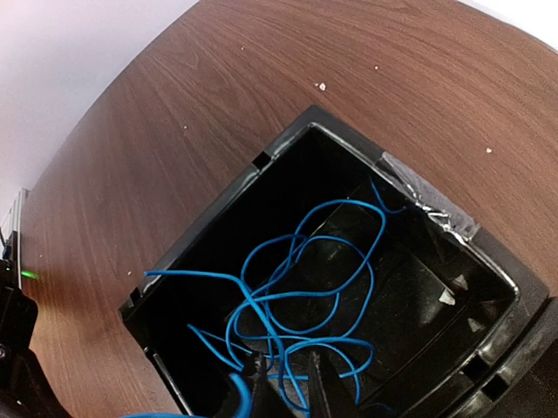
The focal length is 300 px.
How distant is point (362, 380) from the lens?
0.143 m

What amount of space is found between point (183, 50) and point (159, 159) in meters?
0.180

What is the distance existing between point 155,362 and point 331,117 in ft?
0.547

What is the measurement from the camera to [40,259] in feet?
1.120

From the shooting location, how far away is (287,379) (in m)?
0.160

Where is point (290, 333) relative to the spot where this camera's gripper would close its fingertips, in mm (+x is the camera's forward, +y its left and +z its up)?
(76, -3, -22)

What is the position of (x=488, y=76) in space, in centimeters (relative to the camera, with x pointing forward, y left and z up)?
(17.3, -15.7, 10.0)

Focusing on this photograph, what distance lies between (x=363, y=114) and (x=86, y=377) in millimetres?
363

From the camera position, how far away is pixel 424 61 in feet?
0.653

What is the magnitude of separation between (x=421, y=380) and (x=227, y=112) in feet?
0.848

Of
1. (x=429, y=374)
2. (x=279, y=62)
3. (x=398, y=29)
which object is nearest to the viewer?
(x=429, y=374)

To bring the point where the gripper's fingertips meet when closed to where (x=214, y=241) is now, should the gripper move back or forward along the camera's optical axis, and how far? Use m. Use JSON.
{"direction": "forward", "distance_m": 0.038}

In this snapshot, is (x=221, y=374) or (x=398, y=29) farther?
(x=398, y=29)

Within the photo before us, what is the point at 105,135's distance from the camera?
1.175 feet

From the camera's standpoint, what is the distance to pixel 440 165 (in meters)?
0.169

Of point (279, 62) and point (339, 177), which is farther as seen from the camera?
point (279, 62)

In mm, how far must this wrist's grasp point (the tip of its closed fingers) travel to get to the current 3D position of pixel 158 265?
75

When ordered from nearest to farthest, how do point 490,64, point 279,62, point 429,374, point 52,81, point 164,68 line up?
1. point 429,374
2. point 490,64
3. point 279,62
4. point 164,68
5. point 52,81

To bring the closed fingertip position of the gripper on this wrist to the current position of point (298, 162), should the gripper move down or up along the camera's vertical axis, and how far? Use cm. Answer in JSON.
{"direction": "up", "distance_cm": 7.4}

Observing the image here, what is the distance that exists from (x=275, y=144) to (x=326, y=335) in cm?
11.3

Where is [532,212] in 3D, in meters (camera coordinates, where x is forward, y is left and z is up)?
(0.135, -0.150, -0.003)

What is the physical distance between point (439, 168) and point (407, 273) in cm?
7.0

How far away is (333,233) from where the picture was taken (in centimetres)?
18.1

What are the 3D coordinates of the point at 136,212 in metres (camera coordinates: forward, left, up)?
(0.267, 0.144, -0.005)

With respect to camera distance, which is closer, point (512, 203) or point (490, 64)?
point (512, 203)

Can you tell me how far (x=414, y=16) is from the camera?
0.719 ft

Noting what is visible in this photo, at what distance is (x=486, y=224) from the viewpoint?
0.146 m
